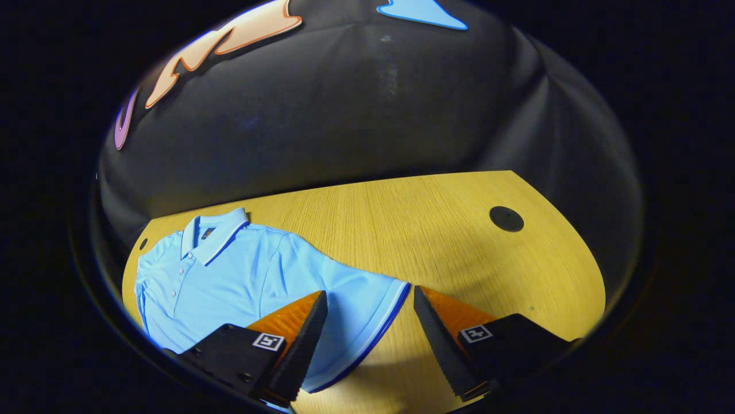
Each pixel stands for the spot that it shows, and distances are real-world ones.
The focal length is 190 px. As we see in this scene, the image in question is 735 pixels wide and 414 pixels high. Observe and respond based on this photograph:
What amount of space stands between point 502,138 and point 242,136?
49.3cm

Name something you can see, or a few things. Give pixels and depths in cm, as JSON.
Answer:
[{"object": "sleeve cuff", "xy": [372, 322], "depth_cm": 12.1}]

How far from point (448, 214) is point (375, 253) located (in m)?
0.109

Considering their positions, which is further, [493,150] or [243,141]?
[493,150]

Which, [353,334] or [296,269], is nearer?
[353,334]

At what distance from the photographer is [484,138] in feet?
0.928

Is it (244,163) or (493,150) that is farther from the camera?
(493,150)

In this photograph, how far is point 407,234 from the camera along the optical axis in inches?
7.74

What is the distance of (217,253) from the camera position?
0.190 m

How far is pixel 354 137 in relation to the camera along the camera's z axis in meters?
0.258

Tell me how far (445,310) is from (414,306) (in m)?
0.037

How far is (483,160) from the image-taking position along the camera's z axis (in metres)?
0.317

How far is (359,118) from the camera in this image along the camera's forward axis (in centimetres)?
23.9

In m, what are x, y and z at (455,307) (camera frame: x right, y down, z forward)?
(0.059, 0.074, 0.100)

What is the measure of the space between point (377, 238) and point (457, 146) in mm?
245

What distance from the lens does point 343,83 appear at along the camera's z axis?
19.8 cm

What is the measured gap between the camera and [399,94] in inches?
8.64

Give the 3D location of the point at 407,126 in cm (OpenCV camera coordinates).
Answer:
(6.1, -15.2, 25.6)
